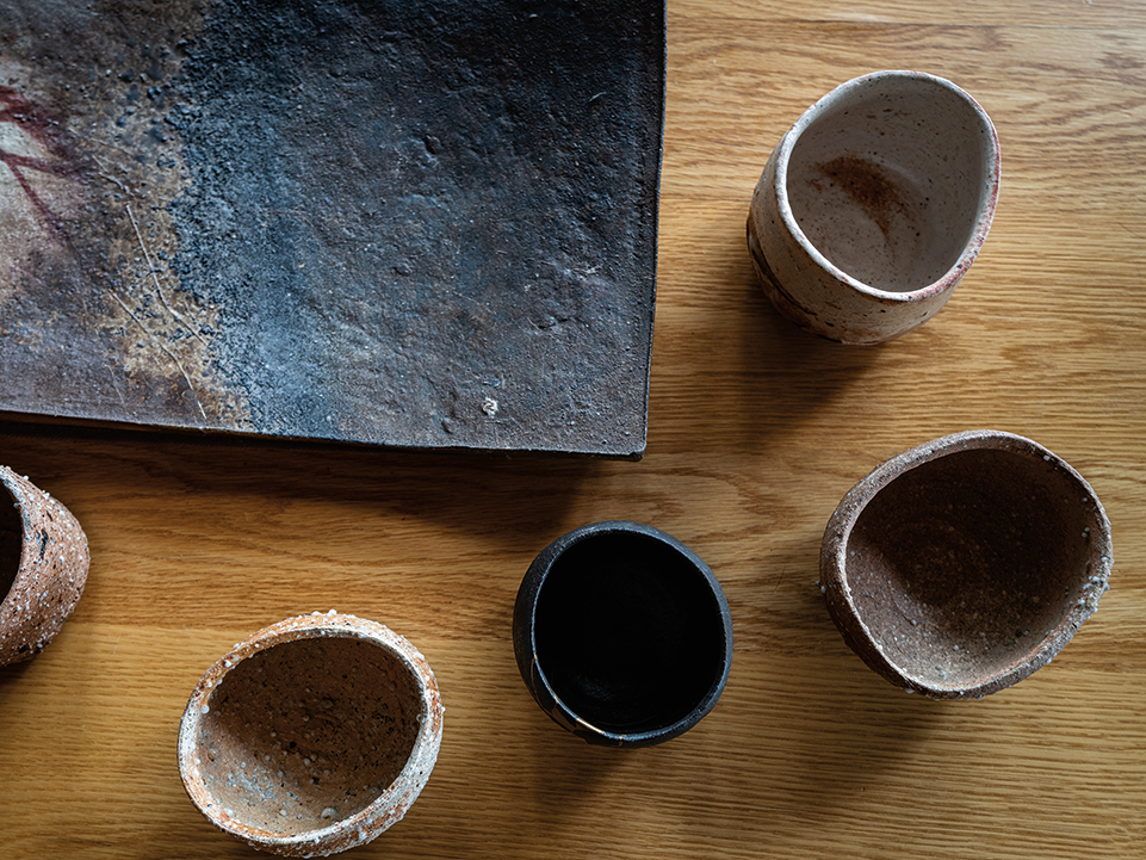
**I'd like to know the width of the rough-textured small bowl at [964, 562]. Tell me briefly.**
About 4.0 inches across.

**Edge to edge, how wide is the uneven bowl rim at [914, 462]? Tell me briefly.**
Approximately 3.6 inches.

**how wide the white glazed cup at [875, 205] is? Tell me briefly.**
Somewhere near 3.1 inches.

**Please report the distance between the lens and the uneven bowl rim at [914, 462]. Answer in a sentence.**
The depth is 12.9 inches.

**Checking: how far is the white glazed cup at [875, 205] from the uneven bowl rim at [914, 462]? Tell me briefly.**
About 4.3 inches.

